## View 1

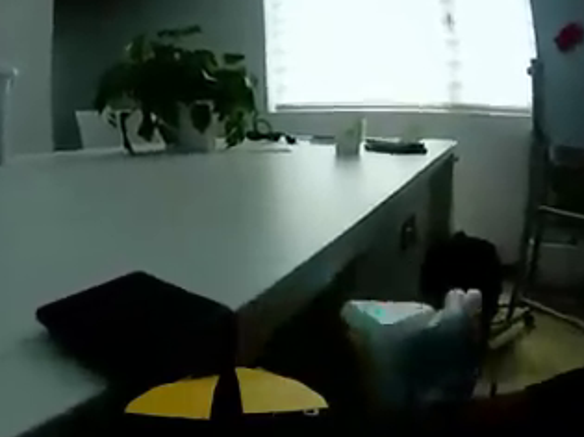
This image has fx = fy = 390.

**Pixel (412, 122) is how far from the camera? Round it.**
220 cm.

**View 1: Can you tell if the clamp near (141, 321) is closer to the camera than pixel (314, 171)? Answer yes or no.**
Yes.

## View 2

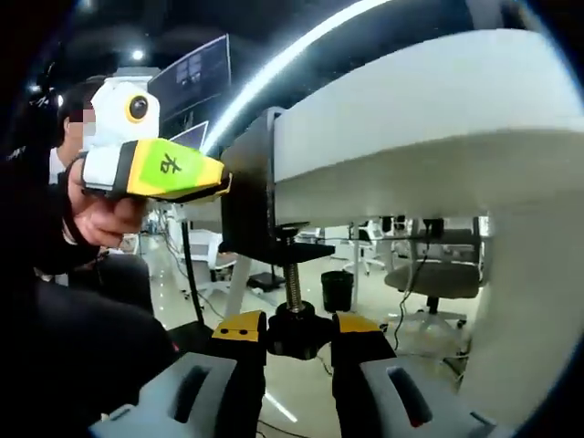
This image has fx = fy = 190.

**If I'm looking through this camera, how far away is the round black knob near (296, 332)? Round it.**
9 cm.

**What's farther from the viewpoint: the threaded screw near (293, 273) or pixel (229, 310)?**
Pixel (229, 310).

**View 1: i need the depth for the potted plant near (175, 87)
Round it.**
87 cm.

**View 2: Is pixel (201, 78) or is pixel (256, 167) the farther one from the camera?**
Pixel (201, 78).

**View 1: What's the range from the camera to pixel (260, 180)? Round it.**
48 cm.

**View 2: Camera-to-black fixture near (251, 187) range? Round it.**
7 cm.

